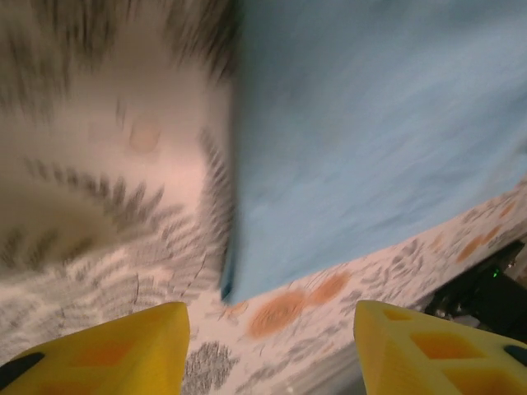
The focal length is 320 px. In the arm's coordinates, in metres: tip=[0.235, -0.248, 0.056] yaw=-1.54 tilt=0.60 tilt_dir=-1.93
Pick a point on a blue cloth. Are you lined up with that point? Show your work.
Blue cloth: pixel (381, 121)
Spot straight below the gripper: (213, 234)
Error right in the picture ≈ 0.071 m
Error up in the picture ≈ 0.031 m
Picture right, in the arm's axes = (cos(yaw), sin(yaw)) = (cos(-1.54), sin(-1.54)) = (0.031, -1.000)
Picture up, in the arm's axes = (-sin(yaw), cos(yaw)) = (1.000, 0.031)
Move = error right · picture right + error up · picture up = 0.071 · (0.031, -1.000) + 0.031 · (1.000, 0.031) = (0.033, -0.070) m
New position = tip + move = (0.235, -0.248) + (0.033, -0.070) = (0.268, -0.318) m
Length of the move = √(0.033² + (-0.070)²) = 0.077 m
Lined up (within 0.02 m)? 0.077 ≥ 0.02, so no
